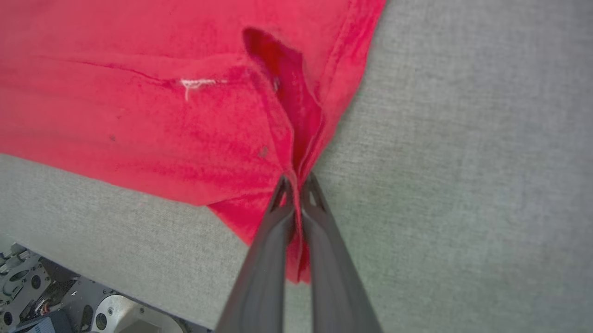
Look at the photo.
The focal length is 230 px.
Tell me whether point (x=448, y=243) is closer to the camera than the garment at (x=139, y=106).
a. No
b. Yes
b
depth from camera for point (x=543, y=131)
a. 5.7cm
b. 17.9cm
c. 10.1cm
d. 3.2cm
c
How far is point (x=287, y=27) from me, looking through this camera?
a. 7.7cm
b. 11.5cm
b
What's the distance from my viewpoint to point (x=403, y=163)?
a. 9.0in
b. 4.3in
b
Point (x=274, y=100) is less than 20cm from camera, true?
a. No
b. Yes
b
